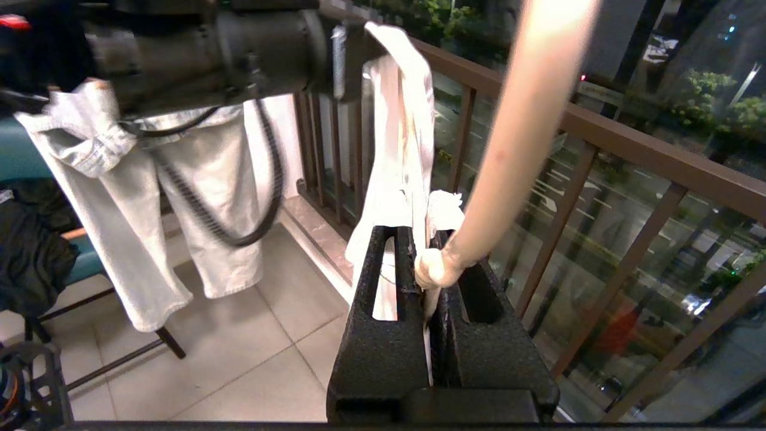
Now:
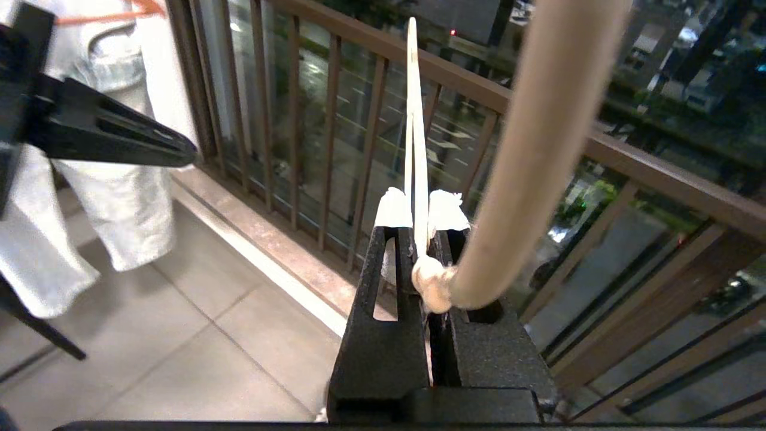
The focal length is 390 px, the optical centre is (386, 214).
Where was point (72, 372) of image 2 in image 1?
[172, 368]
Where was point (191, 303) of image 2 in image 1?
[277, 322]
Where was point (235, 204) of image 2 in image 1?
[328, 232]
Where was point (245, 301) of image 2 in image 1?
[325, 328]
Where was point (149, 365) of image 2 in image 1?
[232, 375]
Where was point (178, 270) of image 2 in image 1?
[271, 288]
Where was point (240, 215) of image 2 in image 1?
[331, 243]
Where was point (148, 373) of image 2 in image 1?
[230, 382]
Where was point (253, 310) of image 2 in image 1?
[331, 339]
